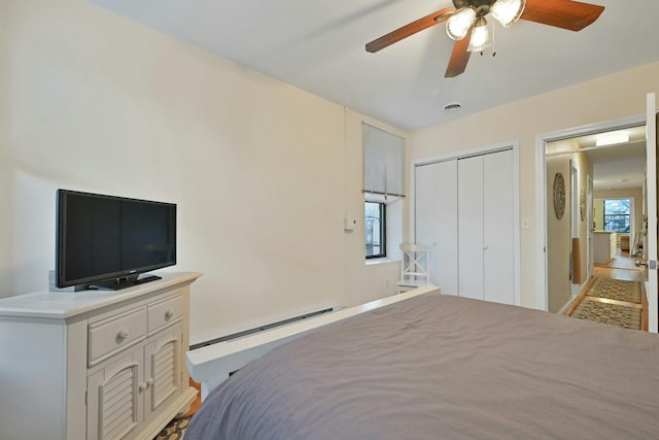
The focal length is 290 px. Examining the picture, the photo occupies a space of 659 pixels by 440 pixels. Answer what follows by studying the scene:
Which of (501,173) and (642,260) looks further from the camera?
(501,173)

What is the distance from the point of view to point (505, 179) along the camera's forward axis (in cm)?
320

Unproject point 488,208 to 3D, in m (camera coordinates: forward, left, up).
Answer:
(3.33, -1.80, 0.13)

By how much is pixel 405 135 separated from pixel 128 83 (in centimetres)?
314

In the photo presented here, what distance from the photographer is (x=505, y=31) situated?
77.3 inches

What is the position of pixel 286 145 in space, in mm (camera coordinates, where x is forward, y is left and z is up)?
(2723, 395, 686)

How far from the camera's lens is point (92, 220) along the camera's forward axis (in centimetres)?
138

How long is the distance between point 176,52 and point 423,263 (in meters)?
3.46

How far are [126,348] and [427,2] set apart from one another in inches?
95.2

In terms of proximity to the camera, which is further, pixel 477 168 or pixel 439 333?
pixel 477 168

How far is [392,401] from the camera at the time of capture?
678mm

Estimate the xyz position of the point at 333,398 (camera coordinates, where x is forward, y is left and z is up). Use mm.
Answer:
(690, -8, -418)

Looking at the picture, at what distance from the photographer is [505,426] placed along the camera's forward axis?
0.60 m

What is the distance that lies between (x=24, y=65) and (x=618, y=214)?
597 inches

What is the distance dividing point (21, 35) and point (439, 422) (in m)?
2.47

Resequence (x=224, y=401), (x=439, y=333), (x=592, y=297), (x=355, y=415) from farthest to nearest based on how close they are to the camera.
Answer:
(x=592, y=297), (x=439, y=333), (x=224, y=401), (x=355, y=415)

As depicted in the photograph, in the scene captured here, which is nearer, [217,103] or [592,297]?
[217,103]

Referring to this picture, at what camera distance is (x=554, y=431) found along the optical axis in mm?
590

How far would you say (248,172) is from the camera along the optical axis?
96.7 inches

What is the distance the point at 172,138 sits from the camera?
6.73 ft

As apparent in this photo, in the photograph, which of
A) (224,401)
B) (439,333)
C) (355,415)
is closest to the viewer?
(355,415)

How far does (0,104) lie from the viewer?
4.84 ft

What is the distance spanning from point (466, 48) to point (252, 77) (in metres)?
1.64
